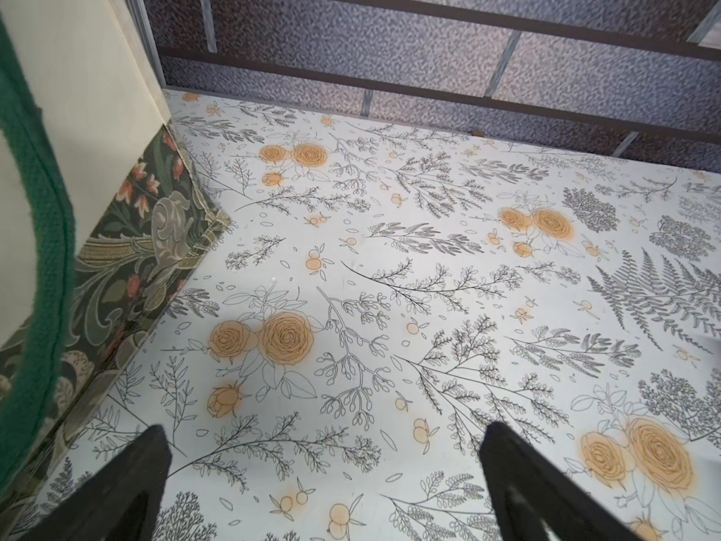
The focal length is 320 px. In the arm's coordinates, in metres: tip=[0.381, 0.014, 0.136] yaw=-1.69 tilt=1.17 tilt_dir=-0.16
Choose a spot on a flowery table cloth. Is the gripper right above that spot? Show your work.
Flowery table cloth: pixel (437, 283)
Spot straight below the gripper: (299, 489)
Offset right in the picture ≈ 0.118 m
Offset up in the picture ≈ 0.144 m
Picture right, in the arm's axes = (cos(yaw), sin(yaw)) = (cos(-1.69), sin(-1.69)) = (-0.119, -0.993)
Picture up, in the arm's axes = (-sin(yaw), cos(yaw)) = (0.993, -0.119)
Move = offset right × picture right + offset up × picture up = 0.118 × (-0.119, -0.993) + 0.144 × (0.993, -0.119) = (0.129, -0.134) m
Goal = tip + move = (0.381, 0.014) + (0.129, -0.134) = (0.510, -0.120) m
Length of the move = √(0.129² + (-0.134)²) = 0.186 m
Lined up (within 0.02 m)? 0.186 ≥ 0.02, so no
